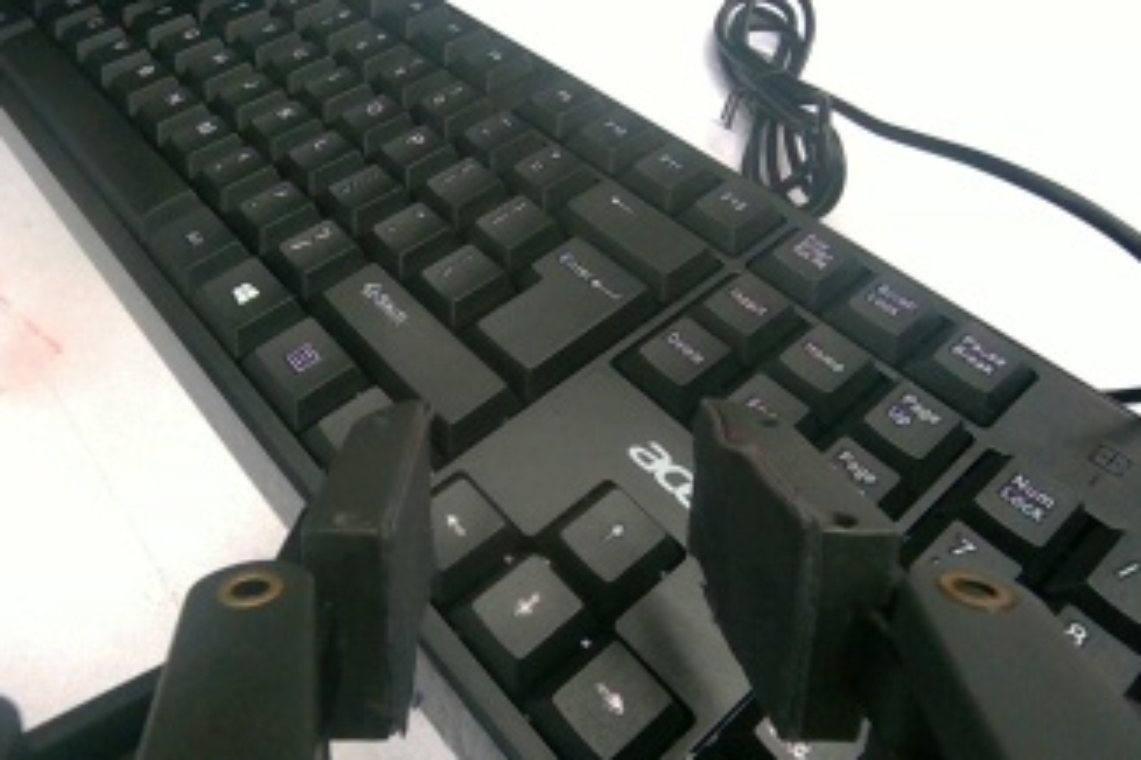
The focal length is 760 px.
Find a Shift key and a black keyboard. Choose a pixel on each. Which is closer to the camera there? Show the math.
Shift key: pixel (421, 362), depth ≈ 15.0 cm
Black keyboard: pixel (400, 222), depth ≈ 17.2 cm
Depths: 15.0 < 17.2
Closer to the camera: Shift key
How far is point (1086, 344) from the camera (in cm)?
17.8
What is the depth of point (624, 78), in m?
0.247
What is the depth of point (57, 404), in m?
0.171
